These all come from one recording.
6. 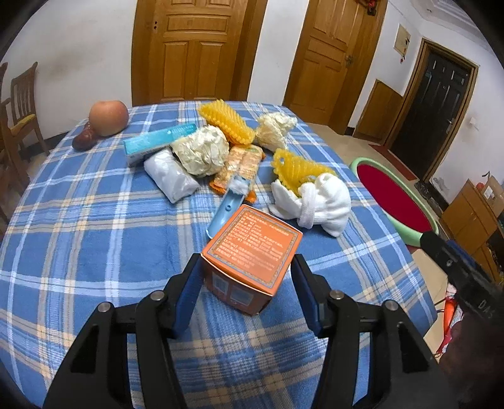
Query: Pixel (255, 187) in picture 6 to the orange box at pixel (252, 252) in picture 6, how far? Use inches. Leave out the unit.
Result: 5.0
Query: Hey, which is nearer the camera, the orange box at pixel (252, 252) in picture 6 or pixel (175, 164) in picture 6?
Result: orange box at pixel (252, 252) in picture 6
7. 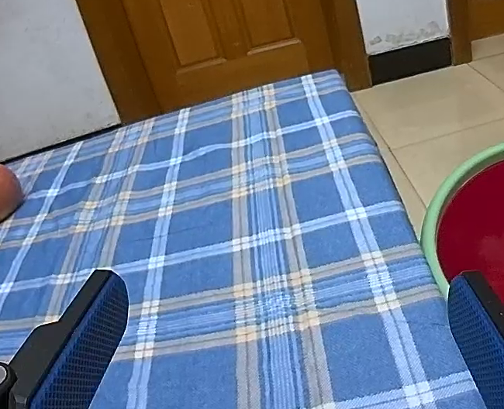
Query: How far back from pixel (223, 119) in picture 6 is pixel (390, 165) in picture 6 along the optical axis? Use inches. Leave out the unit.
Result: 65.2
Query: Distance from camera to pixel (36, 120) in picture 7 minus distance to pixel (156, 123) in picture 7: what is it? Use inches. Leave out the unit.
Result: 47.5
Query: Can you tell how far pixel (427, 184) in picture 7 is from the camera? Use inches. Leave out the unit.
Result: 48.0
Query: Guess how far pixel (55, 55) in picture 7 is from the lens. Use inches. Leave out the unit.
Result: 64.2
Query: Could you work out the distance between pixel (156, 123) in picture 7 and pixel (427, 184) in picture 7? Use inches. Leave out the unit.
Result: 34.4
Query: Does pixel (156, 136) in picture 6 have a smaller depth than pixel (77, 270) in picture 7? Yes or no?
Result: Yes.
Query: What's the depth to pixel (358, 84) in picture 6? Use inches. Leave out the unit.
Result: 62.9
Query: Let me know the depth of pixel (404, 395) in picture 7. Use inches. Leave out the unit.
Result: 8.5
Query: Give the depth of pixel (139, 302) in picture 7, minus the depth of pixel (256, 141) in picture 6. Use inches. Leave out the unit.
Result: 1.8
